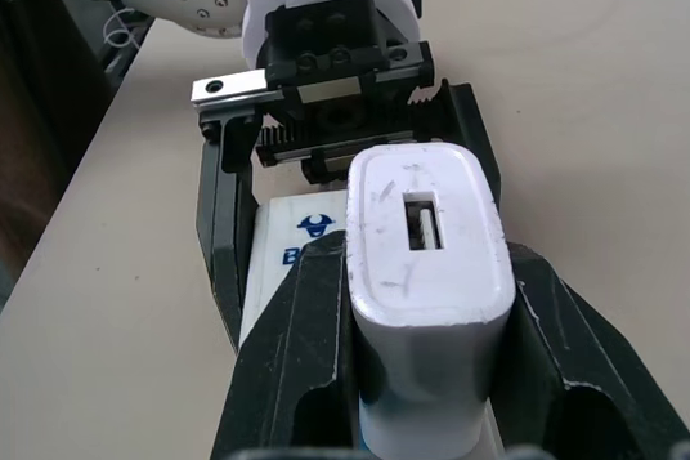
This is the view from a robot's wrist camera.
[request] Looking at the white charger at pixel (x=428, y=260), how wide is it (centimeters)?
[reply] ~2.2 centimeters.
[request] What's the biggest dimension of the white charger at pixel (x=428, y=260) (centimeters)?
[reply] ~5.7 centimeters.
